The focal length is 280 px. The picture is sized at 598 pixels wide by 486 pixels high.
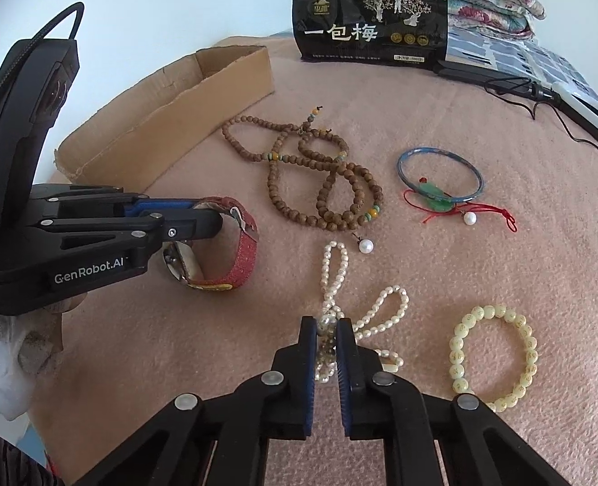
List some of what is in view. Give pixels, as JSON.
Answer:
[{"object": "white pearl necklace", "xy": [390, 303]}]

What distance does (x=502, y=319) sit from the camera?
0.120m

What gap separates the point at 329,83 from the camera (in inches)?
12.34

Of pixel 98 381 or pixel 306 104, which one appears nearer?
pixel 98 381

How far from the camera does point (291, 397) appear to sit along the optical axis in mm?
69

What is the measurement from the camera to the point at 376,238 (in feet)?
0.543

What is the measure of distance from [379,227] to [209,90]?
0.688ft

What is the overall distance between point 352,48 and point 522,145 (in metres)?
0.285

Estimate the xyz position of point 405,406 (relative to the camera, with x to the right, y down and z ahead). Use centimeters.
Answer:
(2.7, 4.2, 5.9)

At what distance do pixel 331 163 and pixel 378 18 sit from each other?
0.301 m

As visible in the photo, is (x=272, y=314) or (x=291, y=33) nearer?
(x=272, y=314)

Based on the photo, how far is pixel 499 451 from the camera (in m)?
0.040

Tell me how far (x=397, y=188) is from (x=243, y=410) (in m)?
0.172

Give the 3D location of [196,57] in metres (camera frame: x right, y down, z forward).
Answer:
(-0.166, -0.289, 0.344)

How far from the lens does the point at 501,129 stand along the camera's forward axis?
0.224m

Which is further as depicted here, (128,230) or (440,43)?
(440,43)

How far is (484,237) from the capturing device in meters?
0.152

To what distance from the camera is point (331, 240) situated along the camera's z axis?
0.170 metres
